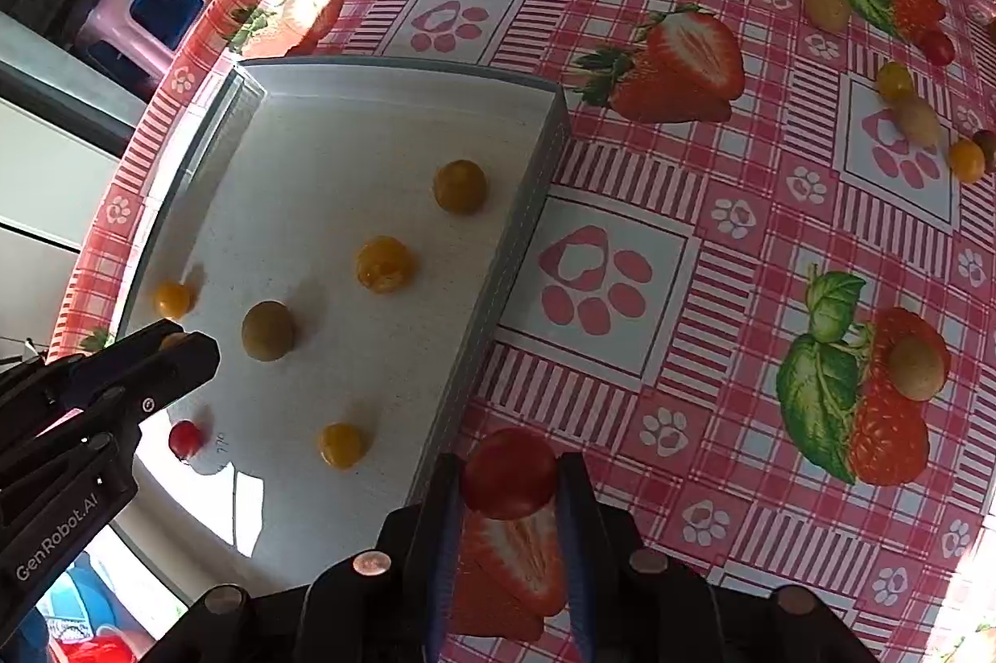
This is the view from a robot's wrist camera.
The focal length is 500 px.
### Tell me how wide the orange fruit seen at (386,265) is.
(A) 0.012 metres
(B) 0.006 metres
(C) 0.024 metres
(C)

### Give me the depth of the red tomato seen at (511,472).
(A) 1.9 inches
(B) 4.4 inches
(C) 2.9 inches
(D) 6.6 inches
(B)

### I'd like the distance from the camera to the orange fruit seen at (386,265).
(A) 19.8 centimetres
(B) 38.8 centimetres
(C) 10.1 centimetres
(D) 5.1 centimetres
(A)

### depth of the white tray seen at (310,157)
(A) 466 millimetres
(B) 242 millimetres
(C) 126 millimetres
(B)

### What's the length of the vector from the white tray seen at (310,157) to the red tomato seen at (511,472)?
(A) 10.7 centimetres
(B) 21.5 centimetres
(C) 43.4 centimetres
(B)

